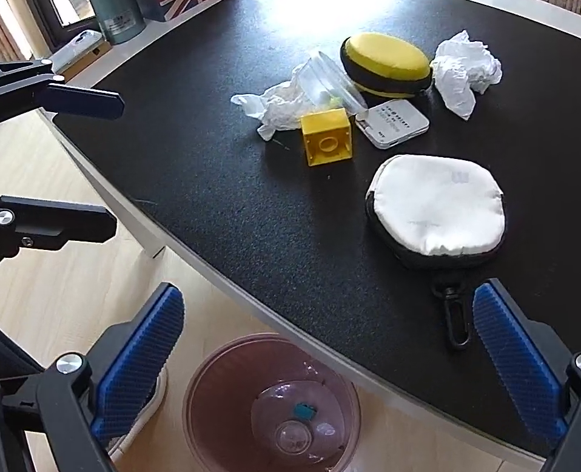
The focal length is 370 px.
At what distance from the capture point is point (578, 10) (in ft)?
2.738

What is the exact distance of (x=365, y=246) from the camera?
0.217 metres

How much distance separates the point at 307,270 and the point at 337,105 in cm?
11.3

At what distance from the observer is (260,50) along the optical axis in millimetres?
354

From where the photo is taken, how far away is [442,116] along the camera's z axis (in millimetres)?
263

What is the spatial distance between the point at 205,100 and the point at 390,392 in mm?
281

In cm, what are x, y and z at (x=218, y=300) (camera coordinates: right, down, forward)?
(-14.1, 12.7, 71.3)

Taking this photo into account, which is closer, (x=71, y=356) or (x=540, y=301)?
(x=71, y=356)

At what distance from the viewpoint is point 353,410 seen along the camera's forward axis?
1.268 feet

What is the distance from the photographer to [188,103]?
0.322m

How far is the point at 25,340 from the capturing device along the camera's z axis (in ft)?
2.341

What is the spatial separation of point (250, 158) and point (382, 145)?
96mm

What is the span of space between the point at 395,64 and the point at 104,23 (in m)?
0.413

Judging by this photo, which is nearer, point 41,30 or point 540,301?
point 540,301

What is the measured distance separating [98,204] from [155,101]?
68.3cm

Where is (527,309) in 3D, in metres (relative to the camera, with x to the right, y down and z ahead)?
(0.130, 0.045, 0.176)

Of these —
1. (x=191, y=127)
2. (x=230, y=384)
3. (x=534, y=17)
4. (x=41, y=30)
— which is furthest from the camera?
(x=41, y=30)

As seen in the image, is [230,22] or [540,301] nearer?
[540,301]

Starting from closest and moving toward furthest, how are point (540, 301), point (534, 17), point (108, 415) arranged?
point (108, 415)
point (540, 301)
point (534, 17)

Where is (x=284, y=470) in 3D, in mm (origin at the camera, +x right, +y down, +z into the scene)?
(-18, 366, 498)

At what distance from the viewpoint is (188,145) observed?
289mm

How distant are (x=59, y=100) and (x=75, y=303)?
712 mm

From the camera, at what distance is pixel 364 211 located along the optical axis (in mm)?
230
